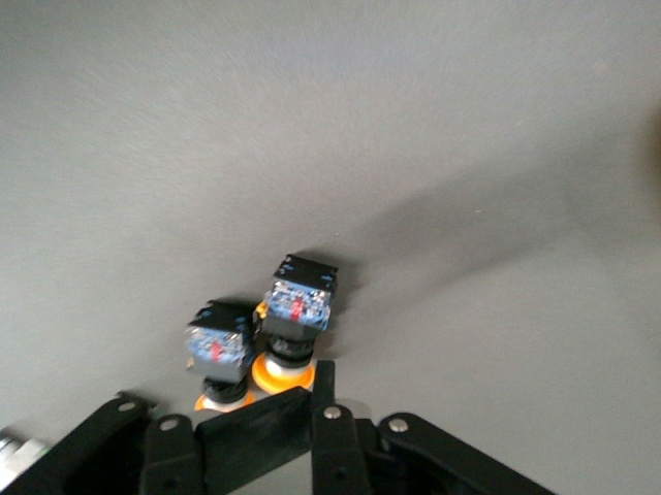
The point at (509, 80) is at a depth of 0.183 metres.
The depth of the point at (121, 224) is 0.244 metres.
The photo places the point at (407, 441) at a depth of 0.102 metres.
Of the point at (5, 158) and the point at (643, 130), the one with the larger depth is the point at (5, 158).
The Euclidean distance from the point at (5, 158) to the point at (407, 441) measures 0.271 metres.
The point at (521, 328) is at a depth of 0.239 metres.
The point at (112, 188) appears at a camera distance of 0.234 metres.
